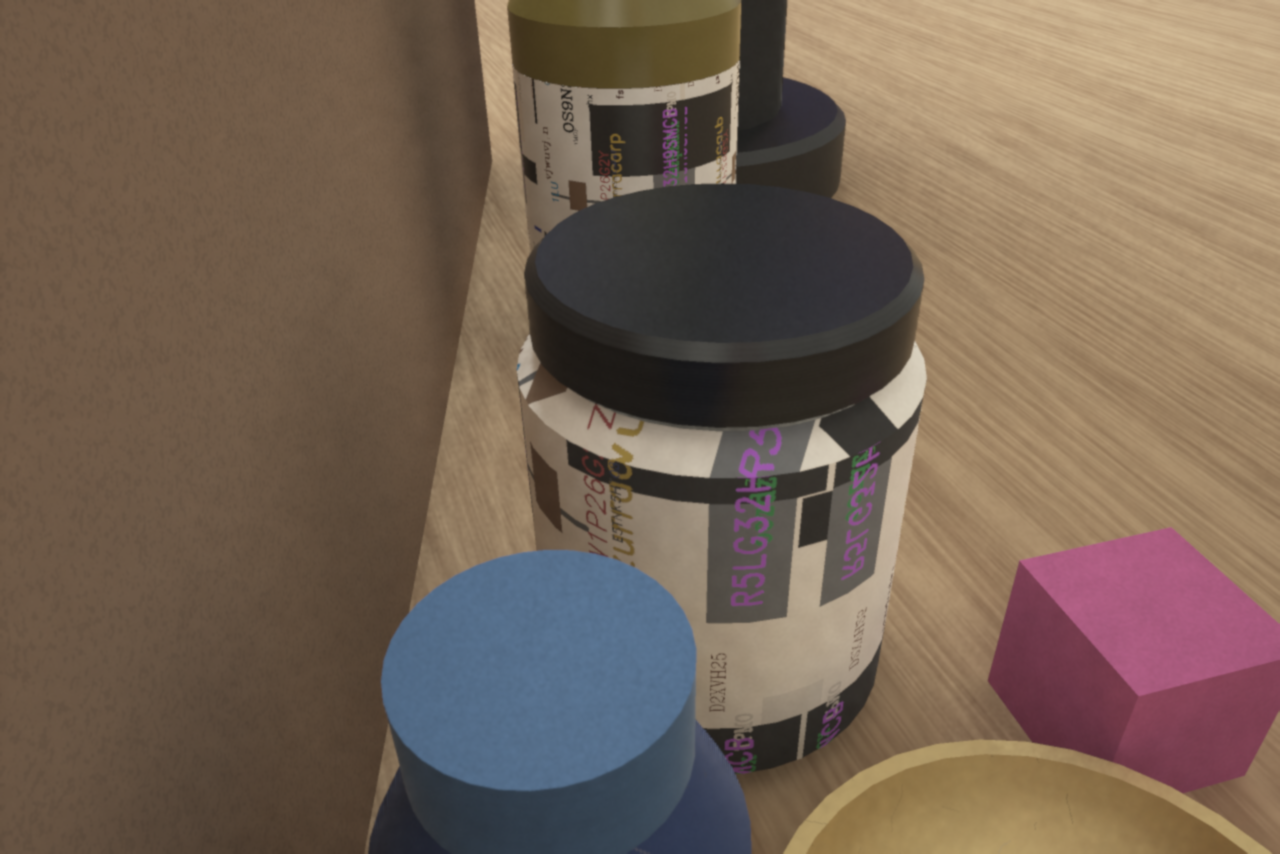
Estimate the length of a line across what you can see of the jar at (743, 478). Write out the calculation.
True size ≈ 6.4 cm
Endpoints: (527, 462), (907, 491)
Size in pixels = sqrt((907 - 527)^2 + (491 - 462)^2) = 381 px
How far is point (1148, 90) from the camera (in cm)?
55.6
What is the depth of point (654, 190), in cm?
18.4
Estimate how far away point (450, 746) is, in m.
0.09
